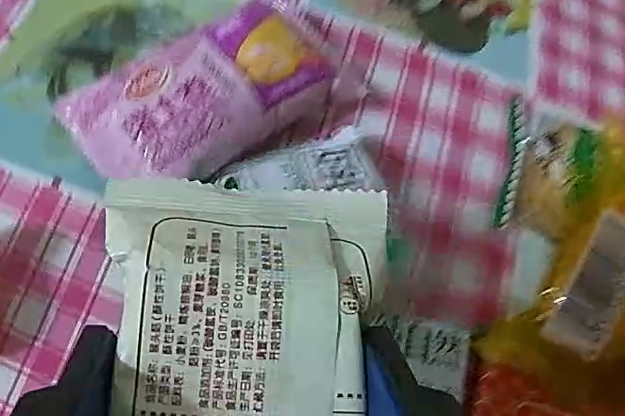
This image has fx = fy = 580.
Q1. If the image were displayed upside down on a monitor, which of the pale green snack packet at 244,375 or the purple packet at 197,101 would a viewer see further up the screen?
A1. the pale green snack packet

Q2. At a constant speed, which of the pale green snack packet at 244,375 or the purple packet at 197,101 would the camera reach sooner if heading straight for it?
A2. the pale green snack packet

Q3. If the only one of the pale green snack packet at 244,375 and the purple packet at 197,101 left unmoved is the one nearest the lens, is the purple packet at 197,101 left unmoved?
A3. no

